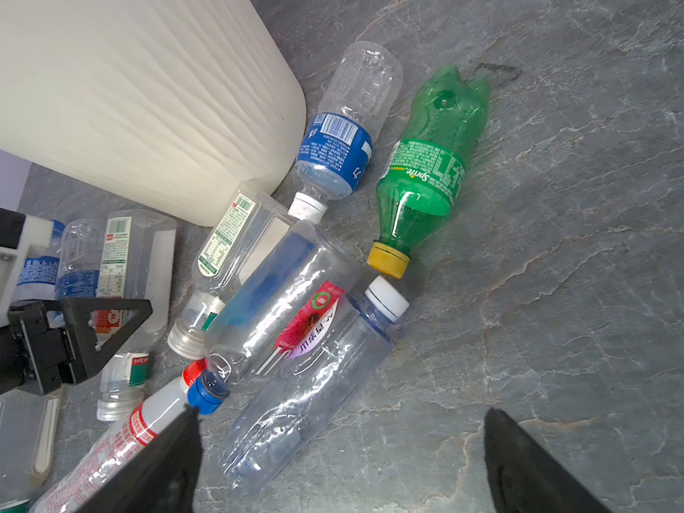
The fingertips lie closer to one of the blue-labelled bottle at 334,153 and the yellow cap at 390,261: the yellow cap.
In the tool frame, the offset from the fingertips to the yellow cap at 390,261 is 4 centimetres to the right, 4 centimetres down and 15 centimetres forward.
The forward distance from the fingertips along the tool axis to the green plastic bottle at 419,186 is 17 centimetres.
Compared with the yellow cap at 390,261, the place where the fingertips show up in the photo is lower.
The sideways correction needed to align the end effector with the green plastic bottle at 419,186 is 6 centimetres to the right.
